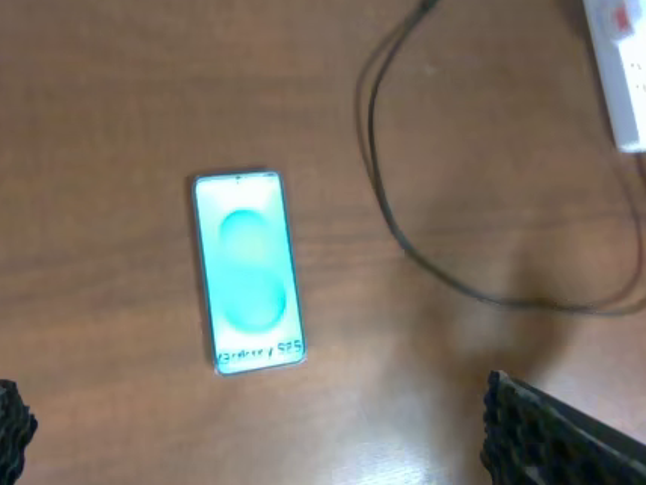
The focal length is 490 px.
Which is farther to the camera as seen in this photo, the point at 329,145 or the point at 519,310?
the point at 519,310

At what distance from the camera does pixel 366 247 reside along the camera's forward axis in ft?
1.360

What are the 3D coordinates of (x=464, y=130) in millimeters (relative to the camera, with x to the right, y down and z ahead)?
(128, -103, 467)

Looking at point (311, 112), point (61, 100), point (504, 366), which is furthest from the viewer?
point (504, 366)

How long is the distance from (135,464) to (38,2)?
1.126ft

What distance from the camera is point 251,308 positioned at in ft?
1.198

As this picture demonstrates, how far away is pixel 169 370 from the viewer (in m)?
0.343

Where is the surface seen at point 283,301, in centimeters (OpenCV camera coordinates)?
(-3.2, 4.5, 37.5)

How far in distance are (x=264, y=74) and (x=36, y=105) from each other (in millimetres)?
177

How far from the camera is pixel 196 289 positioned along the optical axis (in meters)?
0.358

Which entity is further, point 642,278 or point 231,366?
point 642,278

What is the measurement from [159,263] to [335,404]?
17.4cm

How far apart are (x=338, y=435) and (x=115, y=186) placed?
0.836 ft

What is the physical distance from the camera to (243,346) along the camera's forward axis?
361 mm

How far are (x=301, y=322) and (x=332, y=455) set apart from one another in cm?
10.5

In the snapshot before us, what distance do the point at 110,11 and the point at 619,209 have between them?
510 millimetres

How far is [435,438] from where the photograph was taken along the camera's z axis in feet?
1.373

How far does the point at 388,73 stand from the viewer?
444 mm

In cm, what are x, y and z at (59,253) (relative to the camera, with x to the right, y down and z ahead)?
(-18.4, 0.8, 32.3)

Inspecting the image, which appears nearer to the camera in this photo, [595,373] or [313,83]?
[313,83]

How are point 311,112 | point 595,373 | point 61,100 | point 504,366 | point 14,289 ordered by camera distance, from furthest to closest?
1. point 595,373
2. point 504,366
3. point 311,112
4. point 61,100
5. point 14,289

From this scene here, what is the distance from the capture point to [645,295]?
527 millimetres

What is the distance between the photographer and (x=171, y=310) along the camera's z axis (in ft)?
1.143
